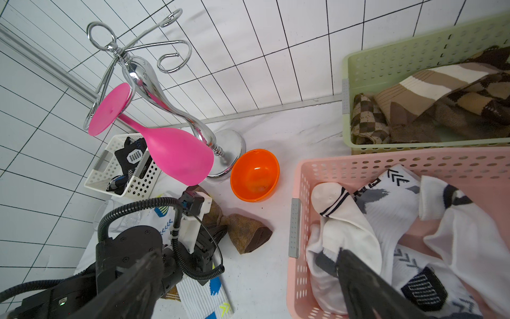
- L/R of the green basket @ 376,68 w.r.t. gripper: Right.
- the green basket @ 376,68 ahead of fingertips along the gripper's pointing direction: 35 cm.
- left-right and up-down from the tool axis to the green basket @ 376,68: Right: 27 cm, then up: 8 cm.
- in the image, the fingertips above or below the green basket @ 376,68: Below.
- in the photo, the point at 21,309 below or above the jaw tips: Below.
